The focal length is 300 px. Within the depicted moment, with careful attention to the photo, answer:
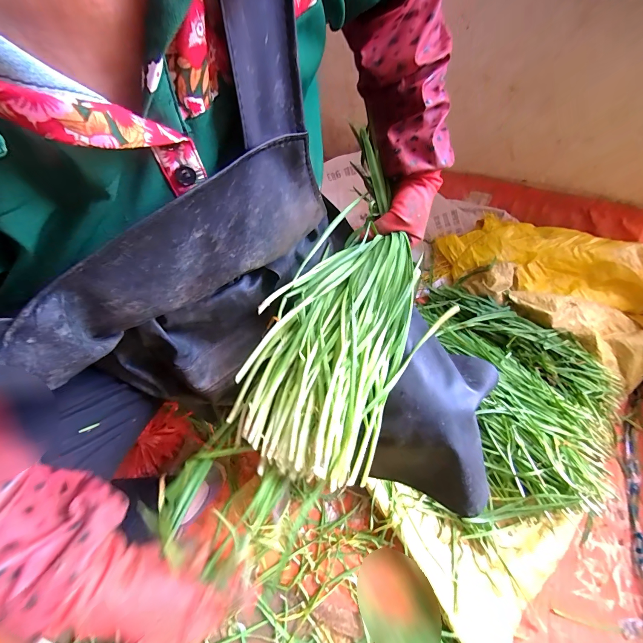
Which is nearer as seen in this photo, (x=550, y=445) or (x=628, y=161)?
(x=550, y=445)

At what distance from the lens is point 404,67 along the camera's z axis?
322mm

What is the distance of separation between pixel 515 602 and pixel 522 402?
374mm

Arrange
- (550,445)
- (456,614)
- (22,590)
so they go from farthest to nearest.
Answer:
(550,445) > (456,614) > (22,590)

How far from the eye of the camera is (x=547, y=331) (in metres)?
0.736

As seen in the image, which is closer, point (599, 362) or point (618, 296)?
point (599, 362)

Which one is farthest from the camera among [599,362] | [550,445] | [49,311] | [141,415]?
[599,362]

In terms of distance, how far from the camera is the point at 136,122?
0.144m

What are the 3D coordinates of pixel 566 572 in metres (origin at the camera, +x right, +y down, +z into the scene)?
(0.498, 0.510, 0.607)

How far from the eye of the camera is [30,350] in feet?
0.584

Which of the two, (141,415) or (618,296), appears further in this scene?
(618,296)

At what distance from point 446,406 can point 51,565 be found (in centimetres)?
36.0

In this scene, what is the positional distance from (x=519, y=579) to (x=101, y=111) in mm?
893

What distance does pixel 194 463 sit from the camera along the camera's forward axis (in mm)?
357

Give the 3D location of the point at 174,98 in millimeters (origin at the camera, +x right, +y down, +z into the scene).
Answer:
(-78, -119, 159)

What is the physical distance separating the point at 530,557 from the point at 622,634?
19.7cm

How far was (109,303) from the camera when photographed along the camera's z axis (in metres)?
0.214

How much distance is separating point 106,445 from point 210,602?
213 mm

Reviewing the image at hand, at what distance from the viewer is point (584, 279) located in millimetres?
802

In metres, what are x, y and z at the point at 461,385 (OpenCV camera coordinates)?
(0.158, 0.071, 0.336)

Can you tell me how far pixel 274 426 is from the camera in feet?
1.018

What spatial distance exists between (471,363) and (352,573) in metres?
0.510

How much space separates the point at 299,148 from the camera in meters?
0.218
